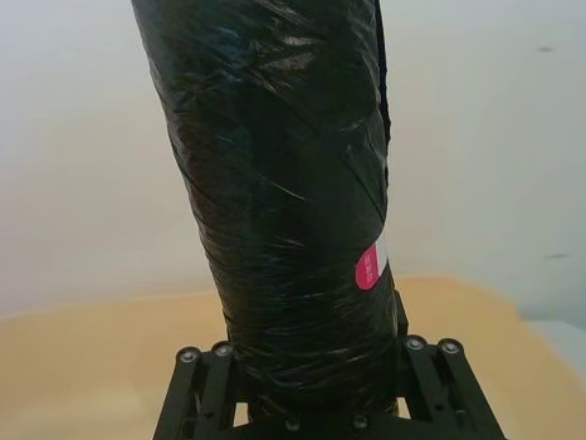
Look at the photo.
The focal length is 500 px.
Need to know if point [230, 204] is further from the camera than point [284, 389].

no

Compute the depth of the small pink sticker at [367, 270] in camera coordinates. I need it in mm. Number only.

117

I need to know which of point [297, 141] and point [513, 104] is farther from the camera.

point [513, 104]

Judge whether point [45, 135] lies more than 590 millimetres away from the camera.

no

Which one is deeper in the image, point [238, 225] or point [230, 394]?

point [230, 394]

